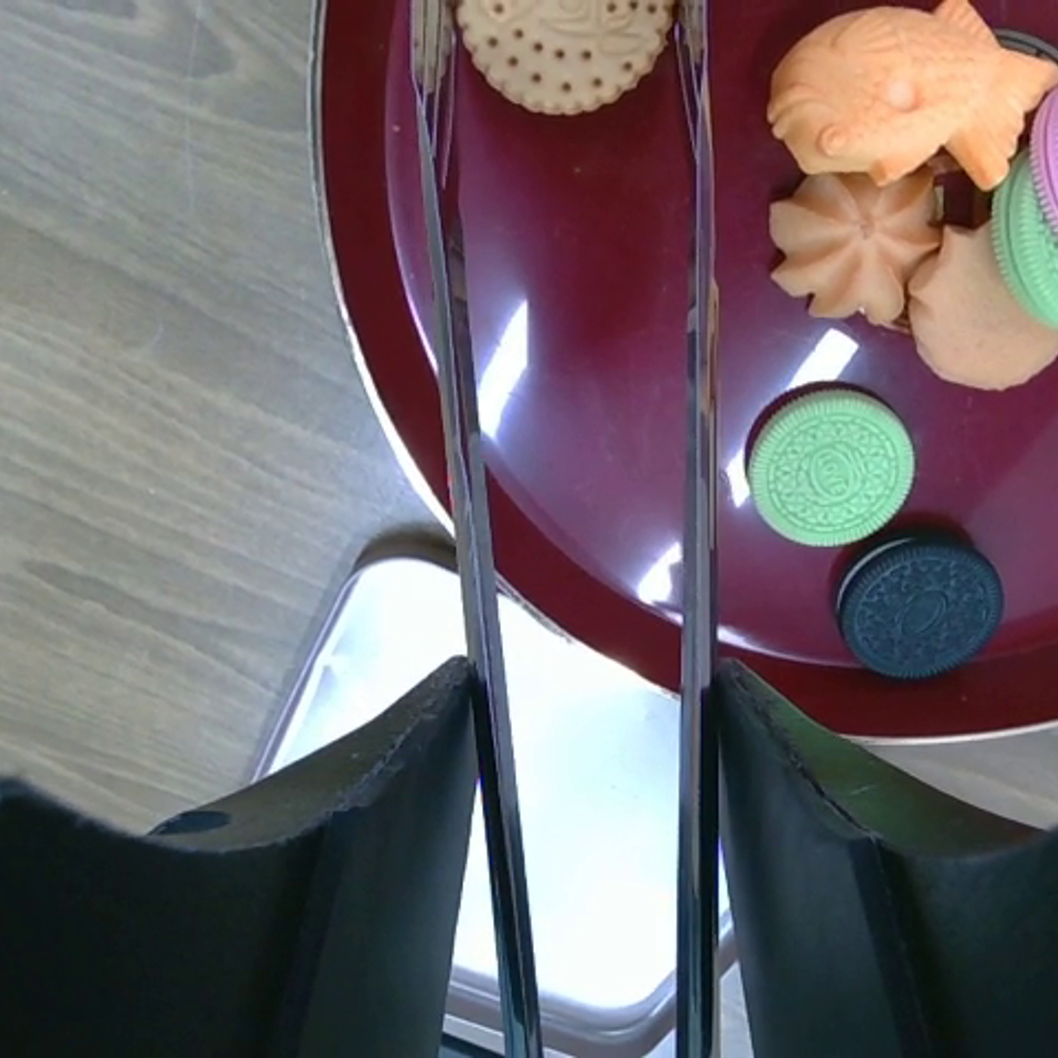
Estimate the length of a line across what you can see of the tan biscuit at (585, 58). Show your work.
Actual size ≈ 4.0 cm
Opposite edges: (470, 58), (655, 58)
Apparent size = 655 - 470 = 185 px
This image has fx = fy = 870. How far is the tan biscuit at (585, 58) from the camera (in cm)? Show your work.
Distance = focal length × actual size / apparent size = 870 × 4.0 / 185 = 18.8 cm
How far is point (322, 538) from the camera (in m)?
0.253
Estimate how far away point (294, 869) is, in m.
0.061
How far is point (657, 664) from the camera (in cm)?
24.5
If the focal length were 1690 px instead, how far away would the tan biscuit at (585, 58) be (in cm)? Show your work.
Distance = focal length × actual size / apparent size = 1690 × 4.0 / 185 = 36.5 cm
